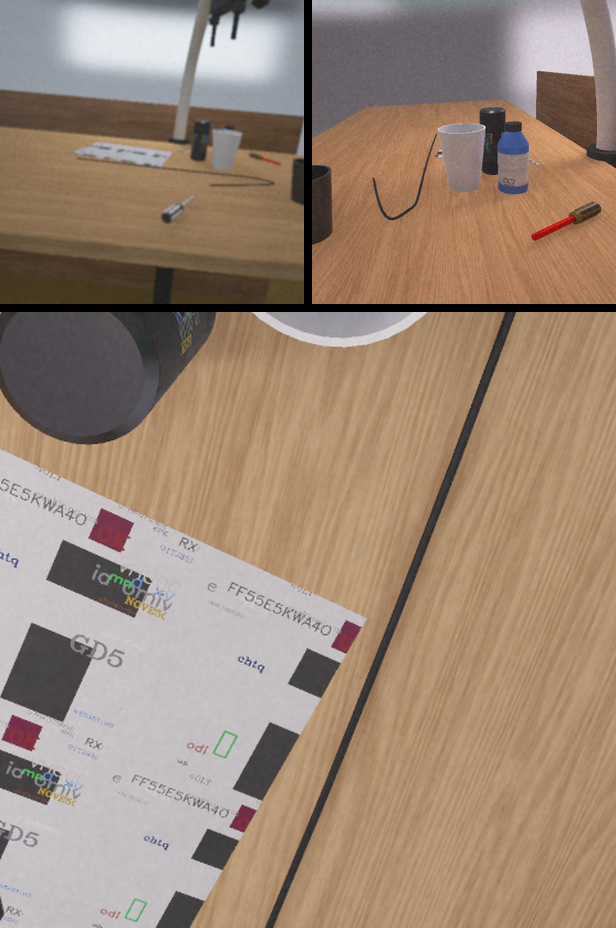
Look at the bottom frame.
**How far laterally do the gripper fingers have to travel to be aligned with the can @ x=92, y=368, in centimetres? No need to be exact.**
It comes to 10 centimetres left.

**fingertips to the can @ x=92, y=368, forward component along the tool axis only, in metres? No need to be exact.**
0.22 metres.

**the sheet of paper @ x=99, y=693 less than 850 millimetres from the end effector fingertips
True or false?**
true

